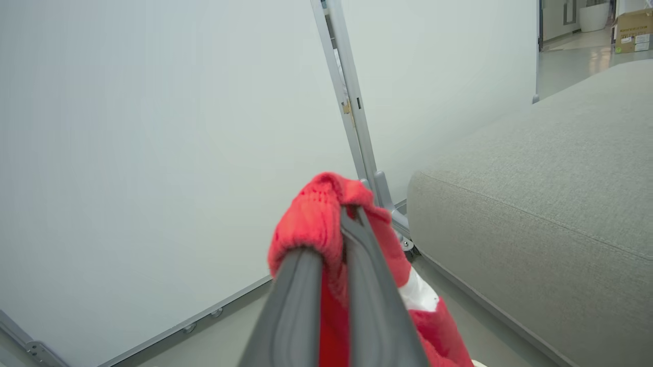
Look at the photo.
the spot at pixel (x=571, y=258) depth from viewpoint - 0.323 meters
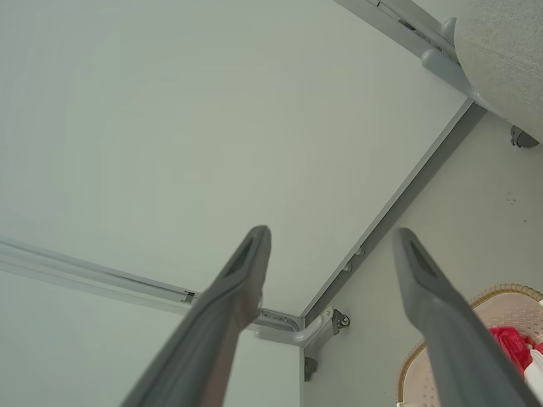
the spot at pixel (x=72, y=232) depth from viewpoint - 0.983 meters
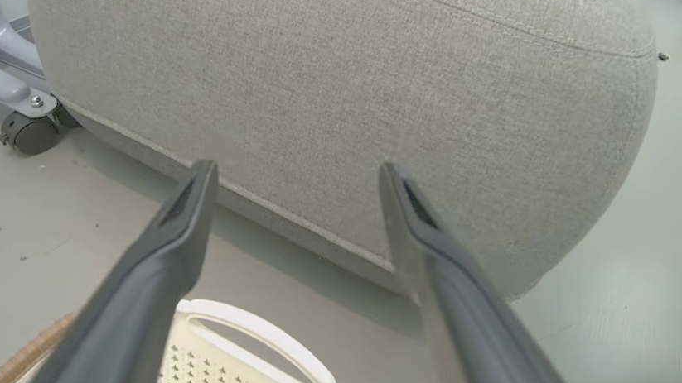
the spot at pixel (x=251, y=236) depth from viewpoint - 0.489 meters
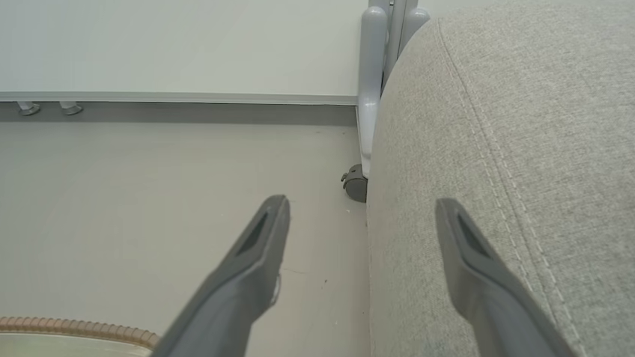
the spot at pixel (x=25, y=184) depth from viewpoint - 0.637 meters
